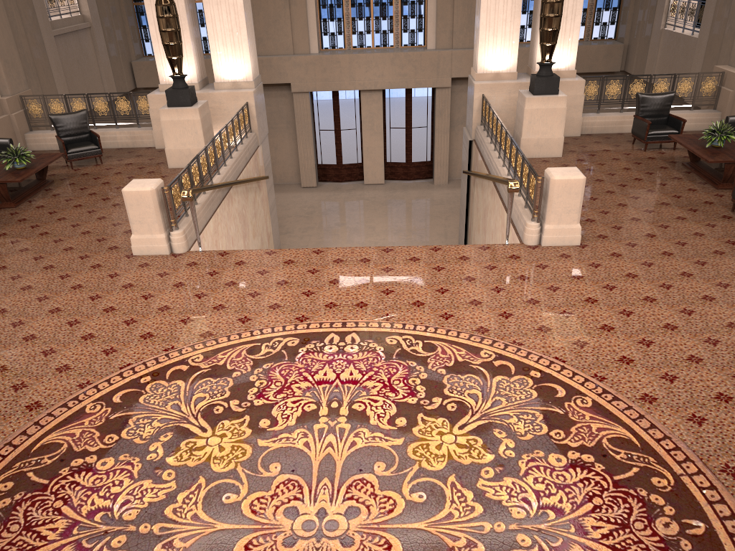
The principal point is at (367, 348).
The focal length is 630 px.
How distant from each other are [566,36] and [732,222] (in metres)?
5.10

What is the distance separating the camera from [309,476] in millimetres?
4293

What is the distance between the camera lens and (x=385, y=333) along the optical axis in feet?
19.2

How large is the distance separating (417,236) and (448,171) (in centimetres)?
417

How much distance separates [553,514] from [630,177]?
23.5 ft

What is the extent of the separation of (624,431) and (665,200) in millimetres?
5256

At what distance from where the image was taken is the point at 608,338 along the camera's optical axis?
222 inches

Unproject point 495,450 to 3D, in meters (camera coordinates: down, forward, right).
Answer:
(0.72, 4.44, 0.90)

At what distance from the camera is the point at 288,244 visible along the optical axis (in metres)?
15.5

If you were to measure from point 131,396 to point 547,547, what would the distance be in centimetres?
340

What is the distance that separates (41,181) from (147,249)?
3.94m

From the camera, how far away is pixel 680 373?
514 cm

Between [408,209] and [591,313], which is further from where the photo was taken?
[408,209]

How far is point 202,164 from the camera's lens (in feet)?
28.5

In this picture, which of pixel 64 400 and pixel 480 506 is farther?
pixel 64 400

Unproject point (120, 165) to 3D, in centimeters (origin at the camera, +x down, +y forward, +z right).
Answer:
(-320, 1106, -431)

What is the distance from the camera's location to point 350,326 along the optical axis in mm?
5994

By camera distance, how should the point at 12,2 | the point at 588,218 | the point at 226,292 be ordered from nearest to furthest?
1. the point at 226,292
2. the point at 588,218
3. the point at 12,2

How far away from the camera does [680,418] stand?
15.3 feet

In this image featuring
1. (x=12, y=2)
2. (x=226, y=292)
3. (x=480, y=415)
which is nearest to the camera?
(x=480, y=415)

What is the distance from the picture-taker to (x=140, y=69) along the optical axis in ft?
57.4

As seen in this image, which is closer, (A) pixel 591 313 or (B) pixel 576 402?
(B) pixel 576 402

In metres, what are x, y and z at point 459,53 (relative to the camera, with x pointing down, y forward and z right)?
(-7.91, 16.97, 2.48)
